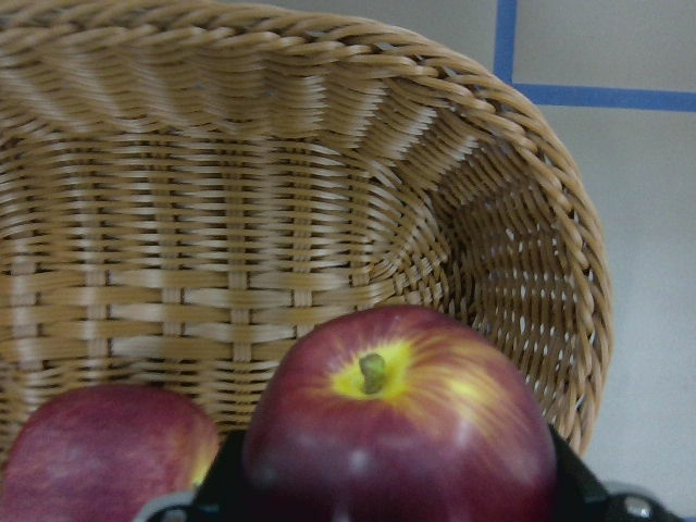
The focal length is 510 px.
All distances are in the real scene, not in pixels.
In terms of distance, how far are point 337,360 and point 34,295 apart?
0.540 ft

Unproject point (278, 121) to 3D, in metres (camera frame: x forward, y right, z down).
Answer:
(0.223, -0.031, -0.062)

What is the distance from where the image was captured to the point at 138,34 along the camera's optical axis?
0.556 feet

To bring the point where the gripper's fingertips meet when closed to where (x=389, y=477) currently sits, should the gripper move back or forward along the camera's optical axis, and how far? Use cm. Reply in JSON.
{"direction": "back", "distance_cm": 3.9}

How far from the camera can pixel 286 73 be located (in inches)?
7.50

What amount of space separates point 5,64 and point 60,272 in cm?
9.2

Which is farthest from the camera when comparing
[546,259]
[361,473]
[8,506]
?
[546,259]

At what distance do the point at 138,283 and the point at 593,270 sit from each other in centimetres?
19.7

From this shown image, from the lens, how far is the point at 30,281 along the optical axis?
23.0 centimetres

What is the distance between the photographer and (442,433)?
125 mm

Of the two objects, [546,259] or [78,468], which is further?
[546,259]

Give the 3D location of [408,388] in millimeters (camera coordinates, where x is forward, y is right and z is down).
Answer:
(136, 16, 34)

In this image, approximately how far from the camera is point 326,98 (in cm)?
20.6

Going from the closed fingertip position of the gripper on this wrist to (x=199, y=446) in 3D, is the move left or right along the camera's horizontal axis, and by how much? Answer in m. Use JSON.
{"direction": "left", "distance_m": 0.071}

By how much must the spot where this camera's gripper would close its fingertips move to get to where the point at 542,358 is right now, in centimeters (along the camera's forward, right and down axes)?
(6.0, 7.2, -1.5)

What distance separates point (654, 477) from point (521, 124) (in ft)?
0.756

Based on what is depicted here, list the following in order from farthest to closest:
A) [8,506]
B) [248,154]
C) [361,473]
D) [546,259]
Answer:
[248,154]
[546,259]
[8,506]
[361,473]

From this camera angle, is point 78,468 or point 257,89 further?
point 257,89

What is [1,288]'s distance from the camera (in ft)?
0.754

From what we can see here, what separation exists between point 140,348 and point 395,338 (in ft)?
0.465

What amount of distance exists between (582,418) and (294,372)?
5.10 inches

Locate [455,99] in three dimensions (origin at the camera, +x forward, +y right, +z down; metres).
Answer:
(0.184, 0.038, -0.059)

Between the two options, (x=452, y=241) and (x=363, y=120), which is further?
(x=452, y=241)

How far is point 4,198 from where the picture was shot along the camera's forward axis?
8.88 inches

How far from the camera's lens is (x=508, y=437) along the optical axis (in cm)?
12.5

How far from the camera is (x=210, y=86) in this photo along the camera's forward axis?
0.663ft

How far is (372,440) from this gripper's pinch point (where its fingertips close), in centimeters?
3.9
